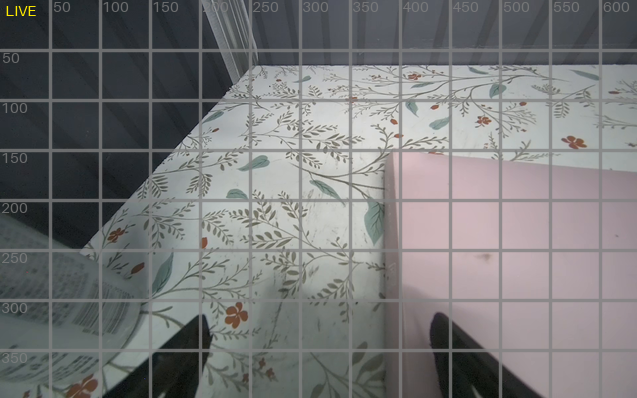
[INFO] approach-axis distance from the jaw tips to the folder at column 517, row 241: 1.8 in.
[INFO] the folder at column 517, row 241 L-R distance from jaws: 4.7 in right.
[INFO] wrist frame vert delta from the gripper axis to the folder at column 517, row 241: 0.3 in up.
